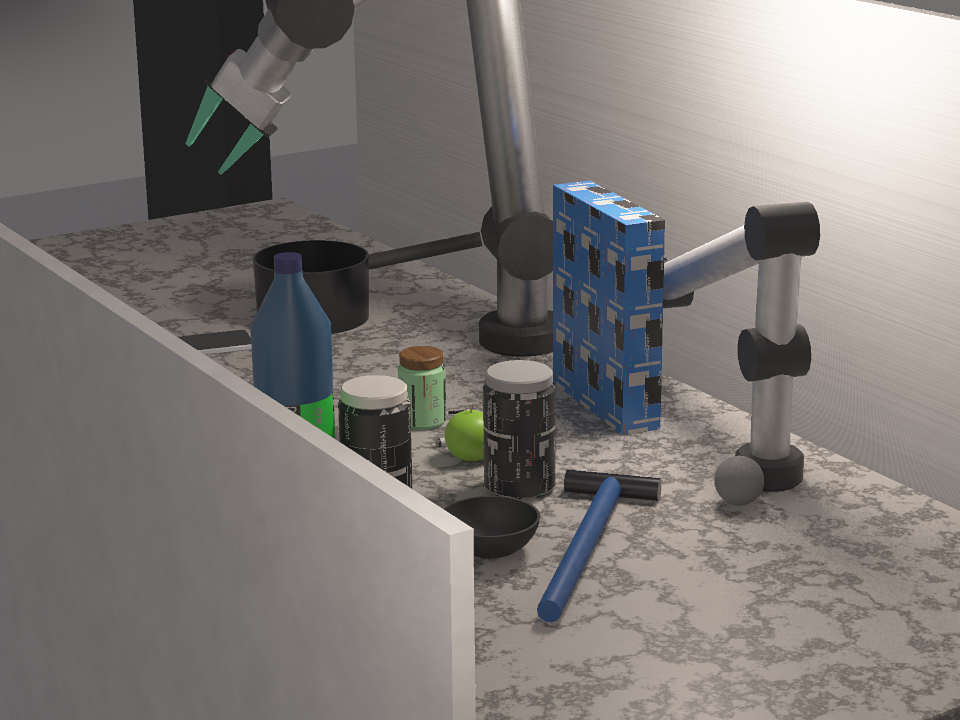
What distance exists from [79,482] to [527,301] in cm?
83.2

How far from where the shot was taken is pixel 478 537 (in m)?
2.09

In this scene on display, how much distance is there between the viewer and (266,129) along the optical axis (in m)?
2.52

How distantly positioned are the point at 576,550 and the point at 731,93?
862 mm

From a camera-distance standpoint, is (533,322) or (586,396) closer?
(586,396)

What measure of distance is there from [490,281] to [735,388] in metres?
0.65

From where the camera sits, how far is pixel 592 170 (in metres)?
3.00

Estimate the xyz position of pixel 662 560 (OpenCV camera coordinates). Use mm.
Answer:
(197, 216, 2118)

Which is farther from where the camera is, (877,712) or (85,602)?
(85,602)

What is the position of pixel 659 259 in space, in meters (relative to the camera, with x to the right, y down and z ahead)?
(0.219, -0.123, 2.399)

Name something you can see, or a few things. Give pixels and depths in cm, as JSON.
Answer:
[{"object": "box", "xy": [608, 305], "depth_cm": 244.2}, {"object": "jar", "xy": [378, 423], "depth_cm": 219.1}]

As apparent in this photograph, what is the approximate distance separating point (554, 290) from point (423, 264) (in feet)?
1.99

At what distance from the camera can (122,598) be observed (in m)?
2.06

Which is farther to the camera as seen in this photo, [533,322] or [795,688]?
[533,322]

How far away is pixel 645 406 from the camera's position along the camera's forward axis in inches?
96.74

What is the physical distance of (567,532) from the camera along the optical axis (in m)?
2.19

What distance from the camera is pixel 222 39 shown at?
5.01m

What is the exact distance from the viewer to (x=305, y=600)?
1.66m
